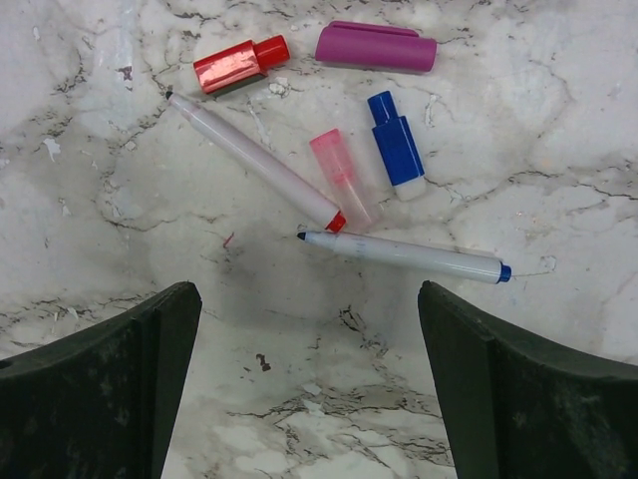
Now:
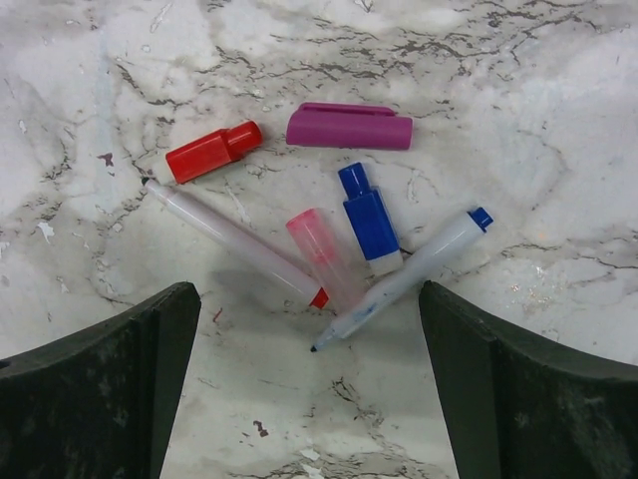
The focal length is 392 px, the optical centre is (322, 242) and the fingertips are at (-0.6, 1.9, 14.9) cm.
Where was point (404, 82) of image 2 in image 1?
[428, 8]
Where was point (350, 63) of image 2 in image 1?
out of view
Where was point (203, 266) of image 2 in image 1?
[218, 189]
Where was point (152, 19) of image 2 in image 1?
out of view
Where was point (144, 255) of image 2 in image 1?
[156, 176]
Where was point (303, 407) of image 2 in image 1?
[308, 338]
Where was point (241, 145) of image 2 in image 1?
[269, 59]
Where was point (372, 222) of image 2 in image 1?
[399, 148]
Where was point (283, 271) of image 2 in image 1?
[301, 194]
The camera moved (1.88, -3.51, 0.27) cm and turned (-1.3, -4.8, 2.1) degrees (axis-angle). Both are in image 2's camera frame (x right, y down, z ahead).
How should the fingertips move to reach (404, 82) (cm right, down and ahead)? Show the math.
In image 1: (428, 8)
Lens distortion: small
Without the rotation = (428, 8) rotated by (1.3, 4.8, -2.1) degrees = (457, -15)
Disparity in y = -15 - 82 = -97 px
Pixels from centre = -15 - 242 = -257 px
Depth = (focal length * move down - pixels from centre * move ahead) / disparity = (392 * (-3.51) - (-257) * 0.27) / (-97) = (-1375.92 - (-69.39)) / (-97) = -1306.53 / (-97) = 13.5 cm
Right of the camera = (x - centre x) * depth / focal length = (404 - 322) * 13.5 / 392 = 2.8 cm
Down from the camera = (y - centre y) * depth / focal length = (82 - 242) * 13.5 / 392 = -5.5 cm
Offset = (right, down, depth) - fingertips = (2.8, -5.5, 13.5) - (-0.6, 1.9, 14.9) = (3.4, -7.4, -1.4) cm
Between the fingers? no
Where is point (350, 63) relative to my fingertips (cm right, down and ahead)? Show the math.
In image 1: out of view, so can't triangulate
Estimated depth ≈ 13.2 cm
Right of the camera = (x - centre x) * depth / focal length = (350 - 322) * 13.2 / 392 = 0.9 cm
Down from the camera = (y - centre y) * depth / focal length = (63 - 242) * 13.2 / 392 = -6.0 cm
Offset = (right, down, depth) - fingertips = (0.9, -6.0, 13.2) - (-0.6, 1.9, 14.9) = (1.5, -7.9, -1.7) cm
Between the fingers? no
